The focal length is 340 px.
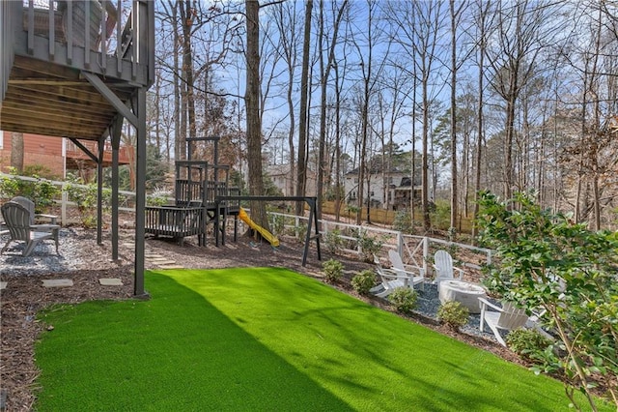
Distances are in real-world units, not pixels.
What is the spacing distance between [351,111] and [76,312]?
18.9m

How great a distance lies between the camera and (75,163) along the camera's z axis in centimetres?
1675

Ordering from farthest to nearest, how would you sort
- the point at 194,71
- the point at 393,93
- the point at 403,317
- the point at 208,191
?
the point at 393,93 > the point at 194,71 > the point at 208,191 > the point at 403,317

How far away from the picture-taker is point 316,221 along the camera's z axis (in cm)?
827

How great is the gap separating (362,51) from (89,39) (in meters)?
15.0

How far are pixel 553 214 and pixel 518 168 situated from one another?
1886cm

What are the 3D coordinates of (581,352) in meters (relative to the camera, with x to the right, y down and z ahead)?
(1.67, 0.89, 2.06)

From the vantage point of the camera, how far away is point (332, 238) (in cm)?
972

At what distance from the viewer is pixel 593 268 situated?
2.04m

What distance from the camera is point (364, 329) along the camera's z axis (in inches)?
166

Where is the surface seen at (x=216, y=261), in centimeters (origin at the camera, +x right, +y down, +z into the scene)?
(-199, 120, 724)

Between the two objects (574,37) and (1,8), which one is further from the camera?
(574,37)

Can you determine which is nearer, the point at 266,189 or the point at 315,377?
the point at 315,377

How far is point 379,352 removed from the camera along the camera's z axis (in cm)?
359

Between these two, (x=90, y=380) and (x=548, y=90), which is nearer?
(x=90, y=380)

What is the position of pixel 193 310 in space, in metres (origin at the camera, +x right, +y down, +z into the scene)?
(-1.44, 1.31, 4.20)

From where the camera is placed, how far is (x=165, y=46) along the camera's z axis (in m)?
13.8

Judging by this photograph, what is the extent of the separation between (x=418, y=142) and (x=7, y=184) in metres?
19.4

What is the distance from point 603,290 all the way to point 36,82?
18.1 ft

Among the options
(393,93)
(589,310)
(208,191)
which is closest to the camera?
(589,310)

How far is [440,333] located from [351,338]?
154 cm

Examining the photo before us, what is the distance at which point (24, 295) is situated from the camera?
13.2 ft

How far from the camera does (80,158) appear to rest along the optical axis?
1545 centimetres
